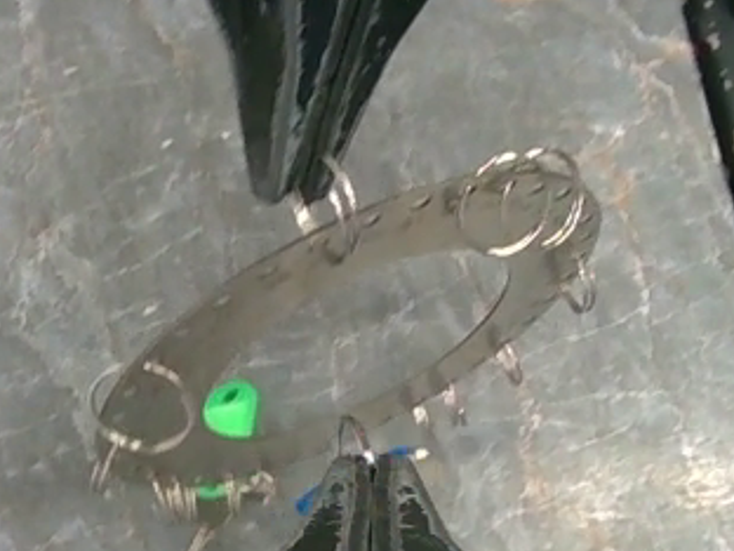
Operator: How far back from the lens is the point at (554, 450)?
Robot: 14 in.
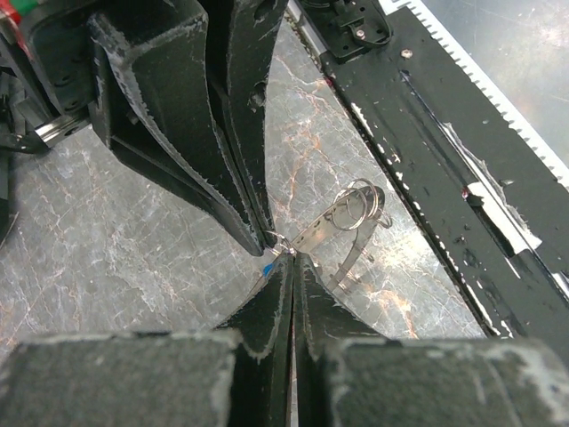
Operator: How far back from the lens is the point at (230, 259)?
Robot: 14 in.
